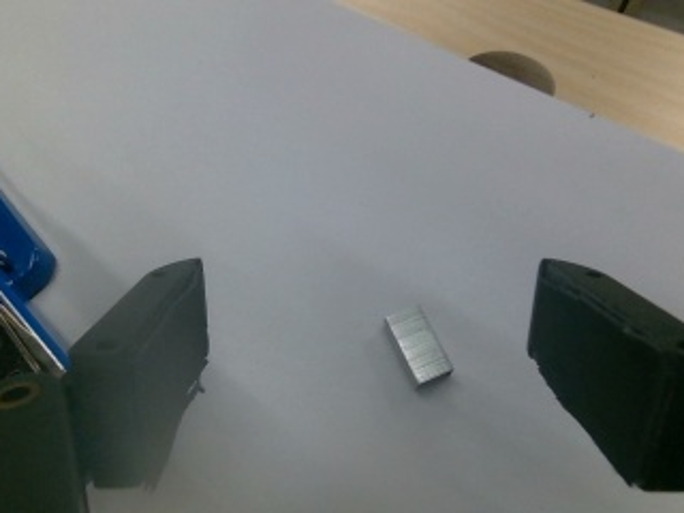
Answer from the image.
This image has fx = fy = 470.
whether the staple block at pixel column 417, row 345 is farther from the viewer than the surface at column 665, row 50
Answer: No.
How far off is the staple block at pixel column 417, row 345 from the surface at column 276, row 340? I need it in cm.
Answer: Approximately 4.7 cm.
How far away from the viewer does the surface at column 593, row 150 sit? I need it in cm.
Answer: Approximately 18.9 cm.
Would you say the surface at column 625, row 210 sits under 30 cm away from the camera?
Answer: Yes.
